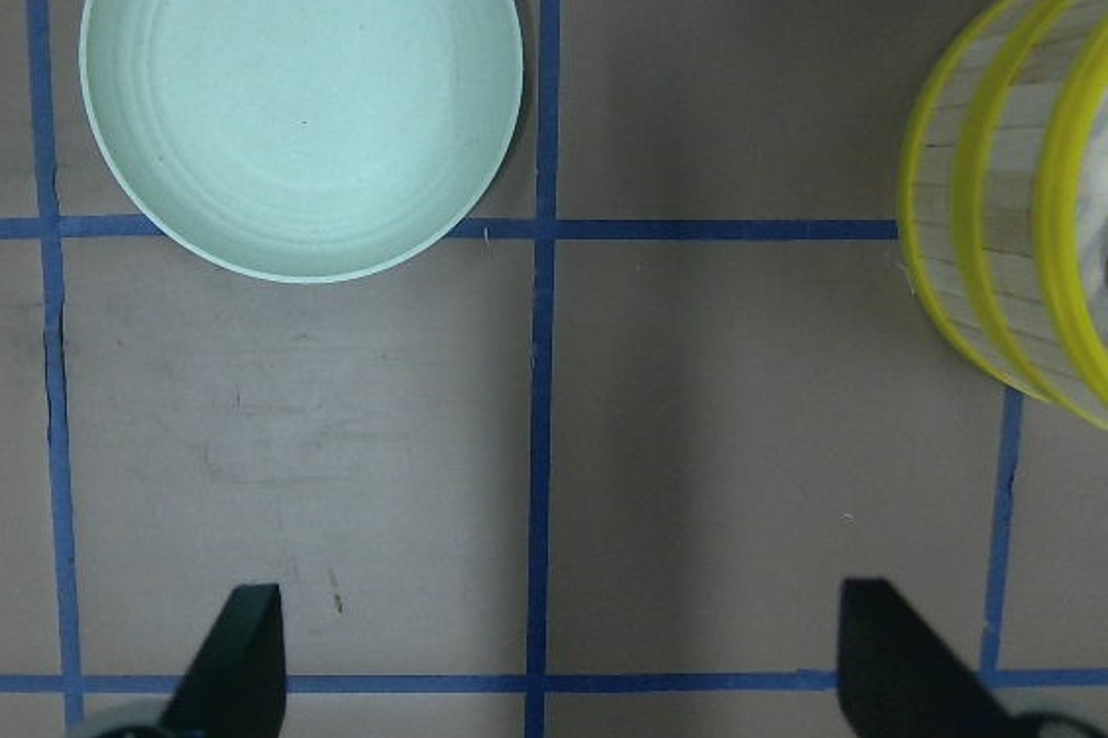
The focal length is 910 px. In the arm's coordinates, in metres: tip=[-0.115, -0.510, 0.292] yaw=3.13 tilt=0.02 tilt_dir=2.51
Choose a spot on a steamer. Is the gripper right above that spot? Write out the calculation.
Steamer: at (1008, 218)
Going straight down, the gripper lands at: (501, 324)
Gap right in the picture ~ 0.197 m
Gap up in the picture ~ 0.056 m
Picture right, in the arm's axes = (cos(yaw), sin(yaw)) = (cos(3.13), sin(3.13)) = (-1.000, 0.012)
Picture up, in the arm's axes = (-sin(yaw), cos(yaw)) = (-0.012, -1.000)
Move = gap right * picture right + gap up * picture up = 0.197 * (-1.000, 0.012) + 0.056 * (-0.012, -1.000) = (-0.198, -0.054) m
Target = tip + move = (-0.115, -0.510) + (-0.198, -0.054) = (-0.313, -0.564) m
Distance to move = sqrt((-0.198)**2 + (-0.054)**2) = 0.205 m
Lined up (within 0.02 m)? 0.205 >= 0.02, so no
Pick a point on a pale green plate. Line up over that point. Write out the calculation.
Pale green plate: at (303, 53)
Going straight down, the gripper lands at: (501, 324)
Gap right in the picture ~ -0.095 m
Gap up in the picture ~ 0.133 m
Picture right, in the arm's axes = (cos(yaw), sin(yaw)) = (cos(3.13), sin(3.13)) = (-1.000, 0.012)
Picture up, in the arm's axes = (-sin(yaw), cos(yaw)) = (-0.012, -1.000)
Move = gap right * picture right + gap up * picture up = -0.095 * (-1.000, 0.012) + 0.133 * (-0.012, -1.000) = (0.093, -0.134) m
Target = tip + move = (-0.115, -0.510) + (0.093, -0.134) = (-0.022, -0.644) m
Distance to move = sqrt(0.093**2 + (-0.134)**2) = 0.163 m
Already lined up (within 0.02 m)? 0.163 >= 0.02, so no
